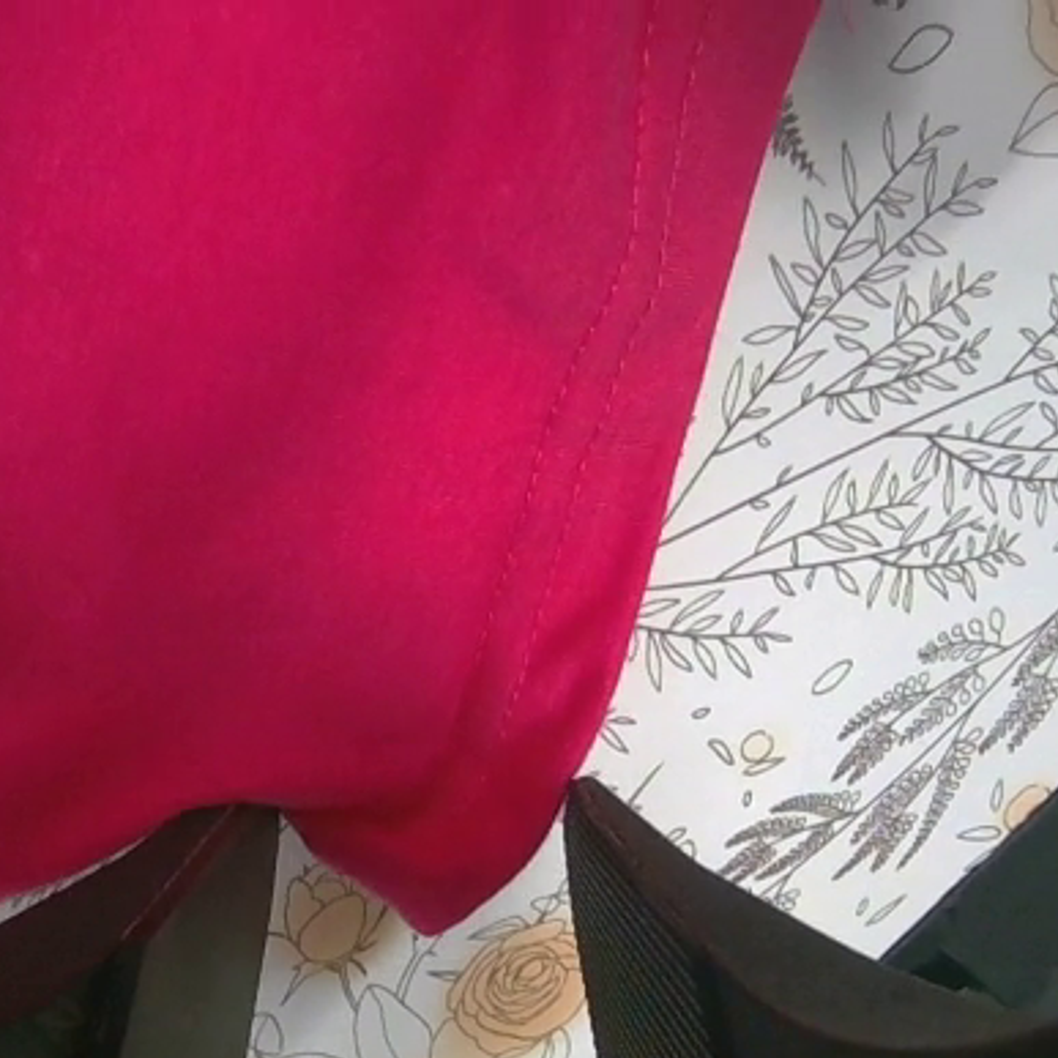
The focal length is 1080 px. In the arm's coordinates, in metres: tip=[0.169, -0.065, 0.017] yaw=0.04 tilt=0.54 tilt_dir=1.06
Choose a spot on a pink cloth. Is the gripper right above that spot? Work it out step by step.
Pink cloth: pixel (118, 416)
Going straight down, the gripper lands at: (411, 795)
Offset right in the image ≈ -0.034 m
Offset up in the image ≈ 0.054 m
Image right, in the arm's axes = (cos(yaw), sin(yaw)) = (cos(0.04), sin(0.04)) = (0.999, 0.040)
Image up, in the arm's axes = (-sin(yaw), cos(yaw)) = (-0.040, 0.999)
Move = offset right · image right + offset up · image up = -0.034 · (0.999, 0.040) + 0.054 · (-0.040, 0.999) = (-0.036, 0.053) m
Target = tip + move = (0.169, -0.065) + (-0.036, 0.053) = (0.133, -0.012) m
Distance to move = √((-0.036)² + 0.053²) = 0.064 m
Lined up (within 0.02 m)? 0.064 ≥ 0.02, so no
